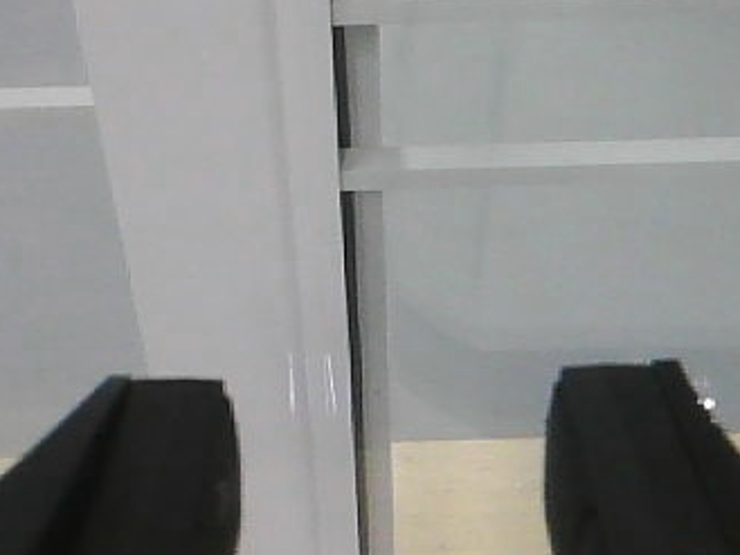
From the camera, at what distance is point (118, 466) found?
101mm

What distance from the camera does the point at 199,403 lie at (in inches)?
4.28

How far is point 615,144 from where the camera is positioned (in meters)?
0.38

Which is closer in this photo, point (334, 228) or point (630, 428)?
point (630, 428)

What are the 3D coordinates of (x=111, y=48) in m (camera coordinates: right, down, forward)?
(-0.082, -0.072, 0.349)

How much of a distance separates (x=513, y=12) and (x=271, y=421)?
192 millimetres

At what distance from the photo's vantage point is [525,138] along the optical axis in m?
0.38

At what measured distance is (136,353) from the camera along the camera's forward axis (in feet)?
1.50

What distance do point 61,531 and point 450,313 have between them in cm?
36.1

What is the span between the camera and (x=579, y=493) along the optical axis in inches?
3.87

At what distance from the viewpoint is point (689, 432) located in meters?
0.10

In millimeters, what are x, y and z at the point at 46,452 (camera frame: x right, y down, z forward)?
(-28, 15, 101)

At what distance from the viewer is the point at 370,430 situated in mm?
478

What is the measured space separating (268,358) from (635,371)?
32.6 cm

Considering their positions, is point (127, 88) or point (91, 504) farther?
point (127, 88)

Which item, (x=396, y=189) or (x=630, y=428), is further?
(x=396, y=189)

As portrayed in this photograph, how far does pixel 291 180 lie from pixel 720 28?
150 mm

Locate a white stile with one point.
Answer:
(185, 120)
